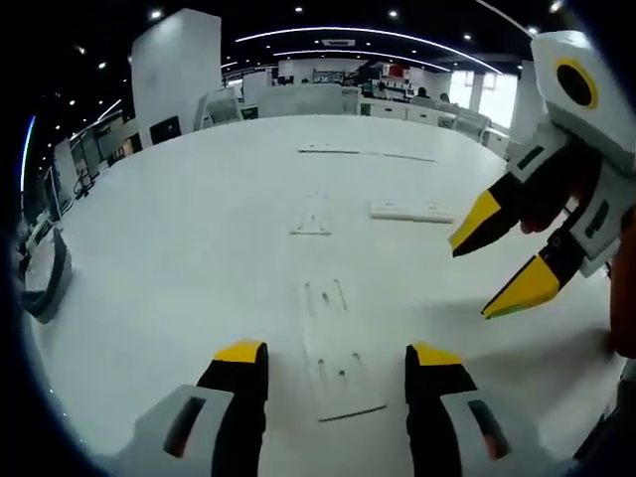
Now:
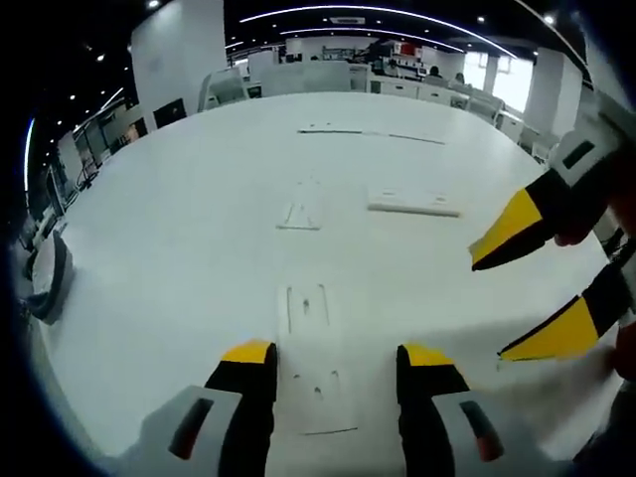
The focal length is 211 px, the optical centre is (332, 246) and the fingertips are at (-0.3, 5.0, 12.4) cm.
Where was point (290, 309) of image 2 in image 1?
[309, 302]
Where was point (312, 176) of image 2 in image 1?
[318, 190]
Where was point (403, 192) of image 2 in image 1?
[402, 203]
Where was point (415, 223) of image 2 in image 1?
[414, 228]
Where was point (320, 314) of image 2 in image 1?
[338, 304]
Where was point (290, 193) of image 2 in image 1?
[299, 205]
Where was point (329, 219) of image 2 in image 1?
[338, 226]
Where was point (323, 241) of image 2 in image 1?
[334, 245]
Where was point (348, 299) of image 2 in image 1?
[361, 291]
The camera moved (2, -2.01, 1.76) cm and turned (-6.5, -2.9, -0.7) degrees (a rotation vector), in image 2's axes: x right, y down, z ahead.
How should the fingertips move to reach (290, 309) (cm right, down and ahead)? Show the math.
In image 1: (309, 302)
Lens distortion: small
Without the rotation = (309, 302) rotated by (6.5, 2.9, 0.7) degrees = (320, 277)
Disparity in y = 277 - 309 = -32 px
Pixels from centre = 277 - 246 = 31 px
Depth = (focal length * move down - pixels from centre * move ahead) / disparity = (211 * (-2.01) - 31 * 1.76) / (-32) = (-424.11 - 54.56) / (-32) = -478.67 / (-32) = 15.0 cm
Right of the camera ~ -3.1 cm
Down from the camera ~ 4.7 cm
Offset = (right, down, depth) - fingertips = (-3.1, 4.7, 15.0) - (-0.3, 5.0, 12.4) = (-2.8, -0.3, 2.6) cm
If I closed now, would that point be between the fingertips? no
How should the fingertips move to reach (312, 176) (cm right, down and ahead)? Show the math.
In image 1: (318, 190)
Lens distortion: small
Without the rotation = (318, 190) rotated by (6.5, 2.9, 0.7) degrees = (329, 163)
Disparity in x = 329 - 312 = 17 px
Pixels from centre = 329 - 332 = -3 px
Depth = (focal length * move right - pixels from centre * move ahead) / disparity = (211 * 2 - (-3) * 1.76) / 17 = (422 - (-5.28)) / 17 = 427.28 / 17 = 25.1 cm
Right of the camera ~ -2.4 cm
Down from the camera ~ -8.7 cm
Offset = (right, down, depth) - fingertips = (-2.4, -8.7, 25.1) - (-0.3, 5.0, 12.4) = (-2.1, -13.7, 12.7) cm
If I closed now, would that point be between the fingertips? no
